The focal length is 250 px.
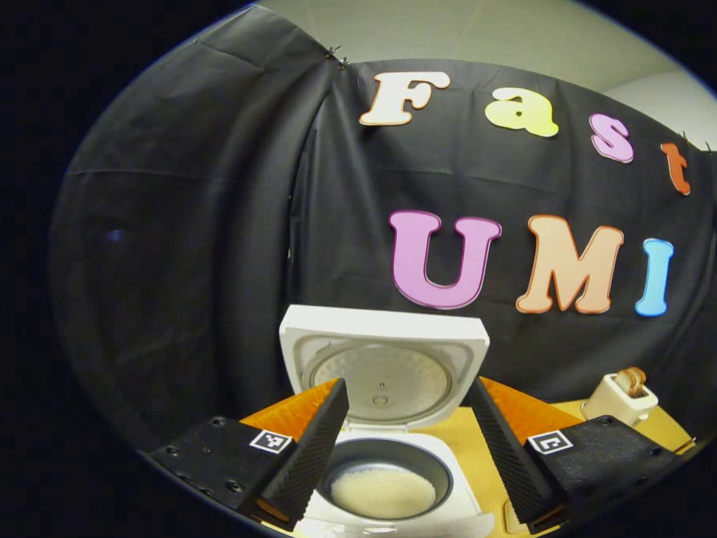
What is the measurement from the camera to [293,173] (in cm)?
64.4

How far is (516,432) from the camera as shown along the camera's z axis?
6.2 cm

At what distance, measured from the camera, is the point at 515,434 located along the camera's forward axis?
6.1cm

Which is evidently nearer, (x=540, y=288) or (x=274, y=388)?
(x=540, y=288)

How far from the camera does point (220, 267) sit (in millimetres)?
532

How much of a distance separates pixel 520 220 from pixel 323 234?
0.53m

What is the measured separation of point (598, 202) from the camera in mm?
414

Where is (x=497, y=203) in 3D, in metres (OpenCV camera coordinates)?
(0.346, -0.195, 0.538)

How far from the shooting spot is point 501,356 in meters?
0.58

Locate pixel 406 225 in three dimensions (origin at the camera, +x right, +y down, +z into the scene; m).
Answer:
(0.127, -0.134, 0.648)

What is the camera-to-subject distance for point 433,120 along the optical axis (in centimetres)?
58.1

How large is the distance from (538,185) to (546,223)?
120mm

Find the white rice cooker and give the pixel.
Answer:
[469,497]

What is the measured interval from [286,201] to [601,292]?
0.94 metres

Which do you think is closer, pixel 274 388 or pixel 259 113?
pixel 259 113

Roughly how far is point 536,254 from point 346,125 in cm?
71.0

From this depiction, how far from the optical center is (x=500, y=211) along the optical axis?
539 mm

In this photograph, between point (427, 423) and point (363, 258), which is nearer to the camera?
point (427, 423)
